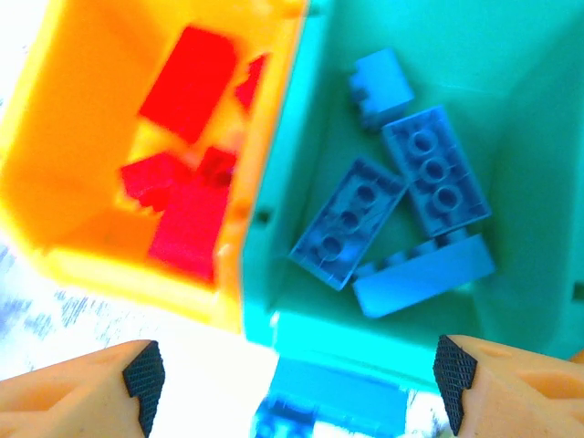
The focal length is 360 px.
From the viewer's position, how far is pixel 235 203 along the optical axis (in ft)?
0.448

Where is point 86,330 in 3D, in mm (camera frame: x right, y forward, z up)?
(-128, 216, -69)

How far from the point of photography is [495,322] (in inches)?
6.20

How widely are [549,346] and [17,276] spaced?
0.287 meters

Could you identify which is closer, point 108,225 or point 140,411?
point 140,411

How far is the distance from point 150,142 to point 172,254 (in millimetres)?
104

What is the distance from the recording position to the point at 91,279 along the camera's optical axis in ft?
0.606

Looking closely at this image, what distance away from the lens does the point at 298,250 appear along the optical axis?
0.183m

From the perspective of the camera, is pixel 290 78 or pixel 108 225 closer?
pixel 290 78

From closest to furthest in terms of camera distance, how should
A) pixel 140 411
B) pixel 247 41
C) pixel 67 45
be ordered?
pixel 140 411 → pixel 67 45 → pixel 247 41

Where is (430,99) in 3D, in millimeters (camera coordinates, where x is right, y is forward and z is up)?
(81, 212, 71)

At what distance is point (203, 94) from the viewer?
0.690 ft

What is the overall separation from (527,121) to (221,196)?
0.491 feet

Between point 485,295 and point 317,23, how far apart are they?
147 mm

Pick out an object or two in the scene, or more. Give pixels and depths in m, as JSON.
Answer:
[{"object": "green bin", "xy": [511, 109], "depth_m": 0.192}]

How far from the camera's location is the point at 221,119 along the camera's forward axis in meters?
0.226

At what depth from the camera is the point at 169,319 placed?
0.212 m

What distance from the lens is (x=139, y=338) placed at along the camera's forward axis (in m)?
0.212
